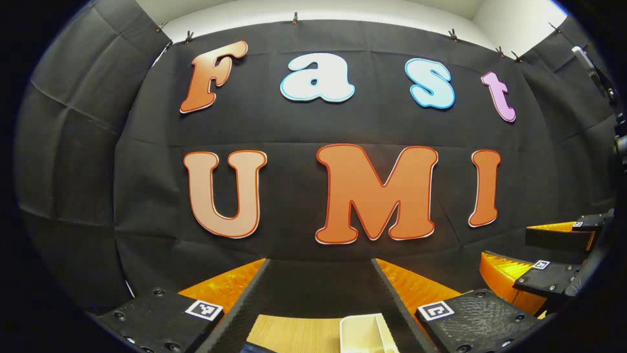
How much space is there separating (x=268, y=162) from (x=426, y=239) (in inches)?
23.17

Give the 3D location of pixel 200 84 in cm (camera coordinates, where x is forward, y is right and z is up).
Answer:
(66.2, -46.0, 40.7)

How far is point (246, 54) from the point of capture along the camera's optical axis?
65.9 cm

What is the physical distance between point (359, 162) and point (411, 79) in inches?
16.27

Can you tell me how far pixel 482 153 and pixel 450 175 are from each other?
192 mm

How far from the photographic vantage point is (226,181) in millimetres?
629

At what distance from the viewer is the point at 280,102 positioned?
630 millimetres

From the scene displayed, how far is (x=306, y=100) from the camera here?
0.625 meters

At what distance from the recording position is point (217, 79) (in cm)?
65.6

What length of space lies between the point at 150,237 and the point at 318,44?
1.072m

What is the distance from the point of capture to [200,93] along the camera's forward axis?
2.163ft

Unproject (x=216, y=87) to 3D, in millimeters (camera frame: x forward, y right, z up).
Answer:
(654, -373, 376)

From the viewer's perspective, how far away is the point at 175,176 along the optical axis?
0.651 metres

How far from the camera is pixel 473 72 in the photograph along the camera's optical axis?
592 mm

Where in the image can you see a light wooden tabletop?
(300, 337)
